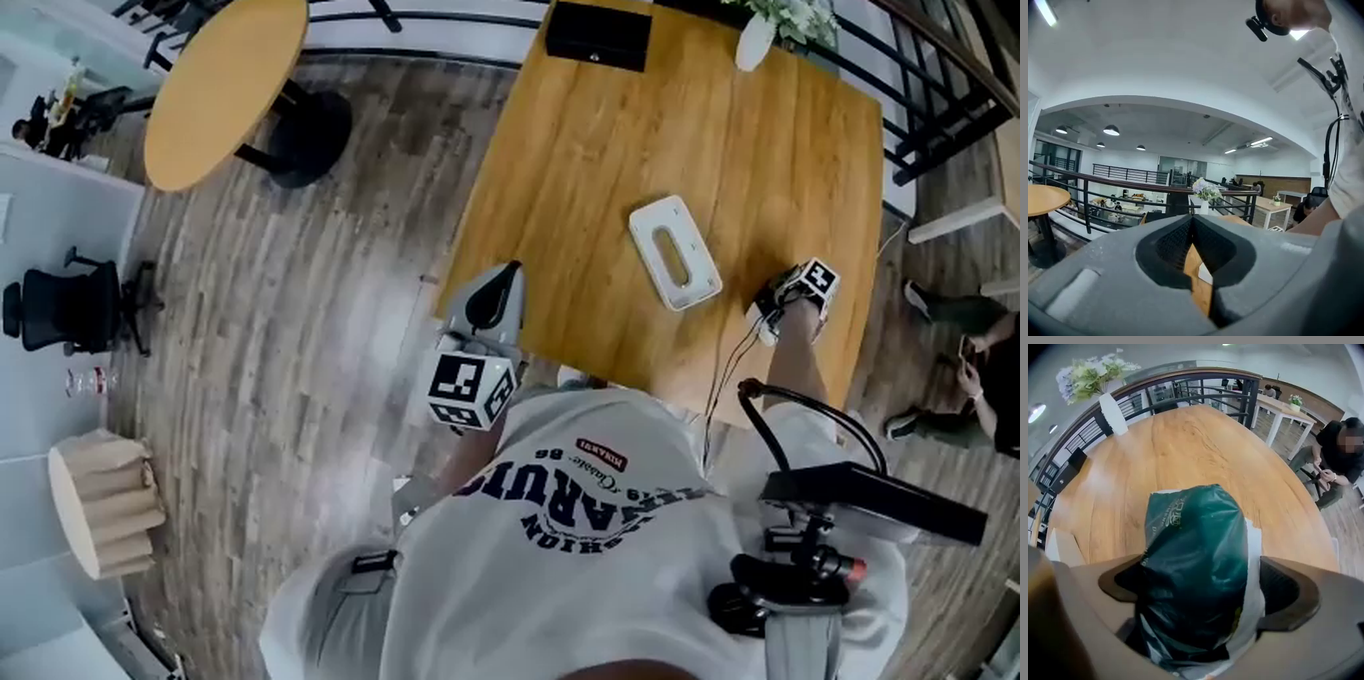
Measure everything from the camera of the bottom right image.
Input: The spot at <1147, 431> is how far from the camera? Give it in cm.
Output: about 29.5 cm
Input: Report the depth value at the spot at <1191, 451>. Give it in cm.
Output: about 20.9 cm
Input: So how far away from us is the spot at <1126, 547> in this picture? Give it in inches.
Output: about 5.7 in
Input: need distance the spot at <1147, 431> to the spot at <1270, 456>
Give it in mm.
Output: about 418 mm
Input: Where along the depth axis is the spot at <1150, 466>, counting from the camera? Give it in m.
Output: about 0.207 m
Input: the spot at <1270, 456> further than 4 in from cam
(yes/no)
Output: yes
